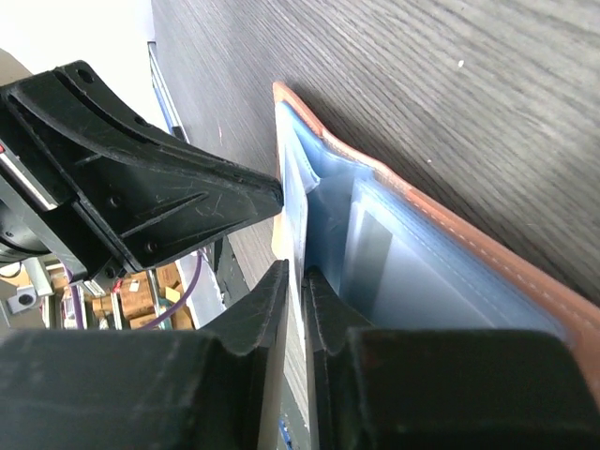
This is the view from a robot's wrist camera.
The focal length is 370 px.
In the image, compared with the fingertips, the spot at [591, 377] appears lower.
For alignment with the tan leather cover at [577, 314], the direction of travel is right.
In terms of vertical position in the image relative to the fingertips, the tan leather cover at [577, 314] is further down.
